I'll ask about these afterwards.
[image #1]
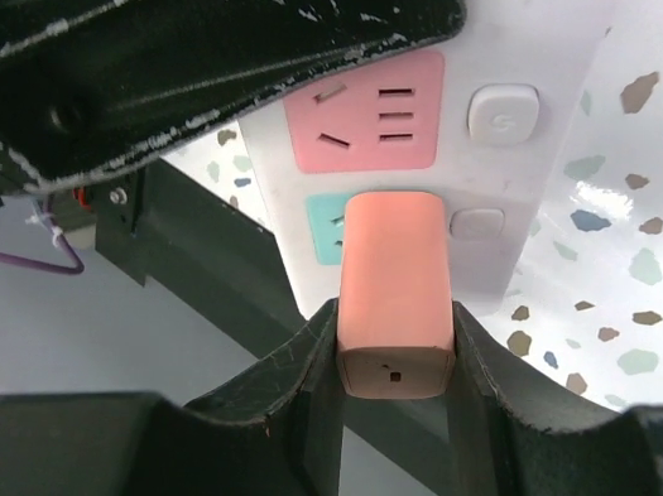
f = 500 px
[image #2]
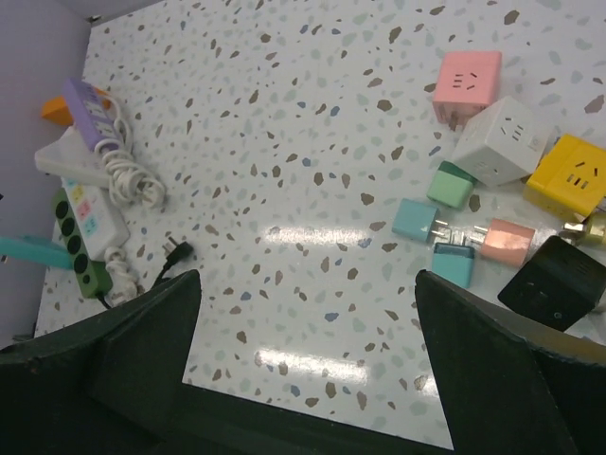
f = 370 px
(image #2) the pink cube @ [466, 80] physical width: 62mm
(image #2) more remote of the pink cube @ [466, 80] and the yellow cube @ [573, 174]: the pink cube
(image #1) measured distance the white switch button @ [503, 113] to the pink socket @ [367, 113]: 30mm
